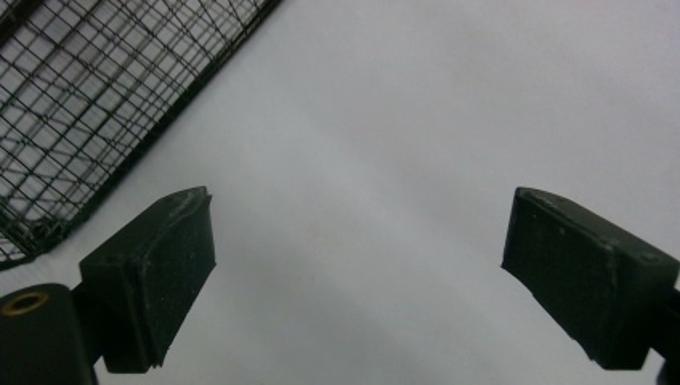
<question>need distance the point at (x=486, y=206) to the basket at pixel (x=89, y=105)
In cm, please. Tell me briefly.</question>
<answer>The distance is about 22.7 centimetres.</answer>
<question>Say how far the point at (x=109, y=318) is from the point at (x=265, y=212). In cm, please. Tell me briefly.</question>
<answer>approx 13.7 centimetres</answer>
<question>Let me know the depth of the basket at pixel (x=89, y=105). In cm, please. Tell me briefly.</question>
<answer>Approximately 19.0 centimetres.</answer>
<question>Where along the depth axis is the point at (x=265, y=212), counting from the camera (cm)? Tell me briefly.</question>
<answer>20.0 centimetres.</answer>
<question>In this picture, how far from the camera is the point at (x=109, y=318) (cm)? Tell me briefly.</question>
<answer>Looks like 6.4 centimetres.</answer>
<question>If I'm looking through this camera, how far away is the point at (x=87, y=113) (cm)? Tell me briefly.</question>
<answer>I'd estimate 20.7 centimetres.</answer>
<question>depth from camera for the point at (x=618, y=172)
In cm, please. Tell me briefly.</question>
<answer>Around 19.4 centimetres.</answer>
